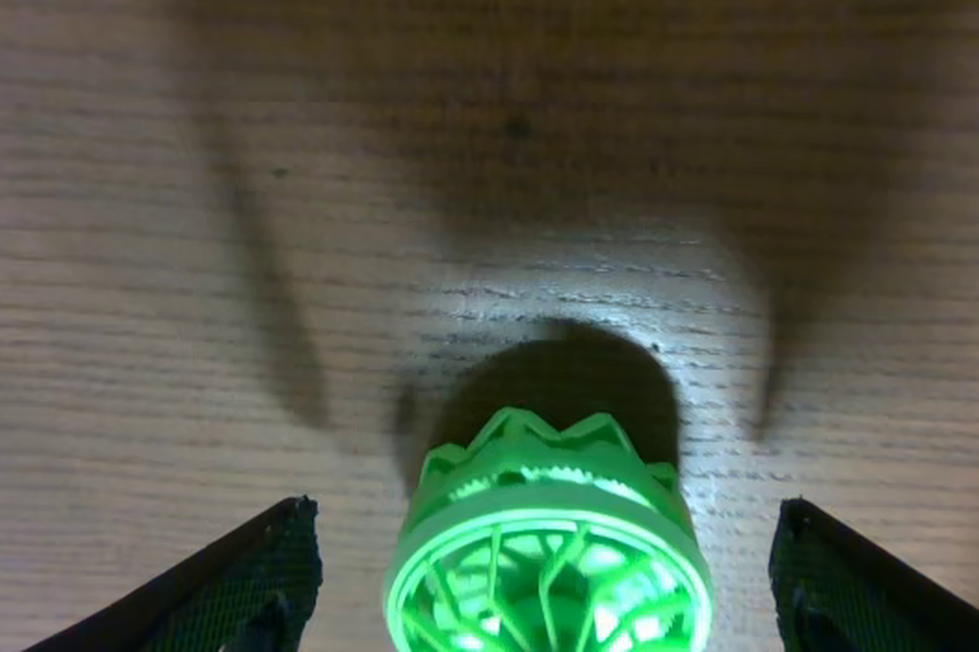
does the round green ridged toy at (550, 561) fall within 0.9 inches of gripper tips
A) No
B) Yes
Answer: B)
